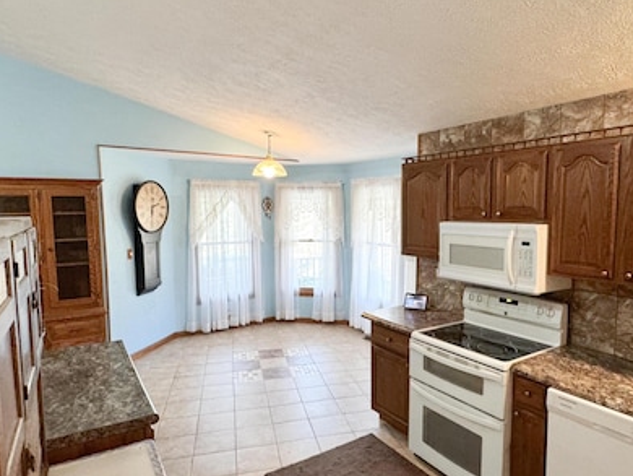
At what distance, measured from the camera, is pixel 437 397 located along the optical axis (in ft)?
8.50

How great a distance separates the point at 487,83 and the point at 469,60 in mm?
317

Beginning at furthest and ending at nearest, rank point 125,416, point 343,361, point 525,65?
point 343,361 > point 525,65 > point 125,416

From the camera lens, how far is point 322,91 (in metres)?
2.84

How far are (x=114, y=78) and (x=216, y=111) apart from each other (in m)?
0.83

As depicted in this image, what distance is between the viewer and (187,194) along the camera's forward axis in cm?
548

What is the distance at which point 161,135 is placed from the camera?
433 centimetres

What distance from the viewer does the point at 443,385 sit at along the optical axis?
2.54 meters

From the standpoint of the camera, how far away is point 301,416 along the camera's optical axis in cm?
354

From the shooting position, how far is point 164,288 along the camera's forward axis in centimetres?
537

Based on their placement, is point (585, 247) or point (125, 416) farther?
point (585, 247)

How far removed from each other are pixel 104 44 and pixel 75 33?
0.16m

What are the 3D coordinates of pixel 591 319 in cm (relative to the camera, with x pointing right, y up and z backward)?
(163, -48, -241)

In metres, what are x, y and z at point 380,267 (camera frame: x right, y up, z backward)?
(0.83, -0.37, -5.29)

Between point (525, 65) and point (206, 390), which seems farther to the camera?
point (206, 390)

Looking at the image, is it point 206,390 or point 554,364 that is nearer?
point 554,364

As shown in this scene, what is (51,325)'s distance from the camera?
3.78 m

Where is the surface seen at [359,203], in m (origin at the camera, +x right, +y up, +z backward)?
(0.58, 0.44, -5.51)

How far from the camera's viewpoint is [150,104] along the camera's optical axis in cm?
418

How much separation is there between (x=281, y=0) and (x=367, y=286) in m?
4.10

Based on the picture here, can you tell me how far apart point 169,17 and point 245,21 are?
1.41 feet

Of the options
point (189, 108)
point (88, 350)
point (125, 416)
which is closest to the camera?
point (125, 416)

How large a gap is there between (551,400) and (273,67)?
2.37 m
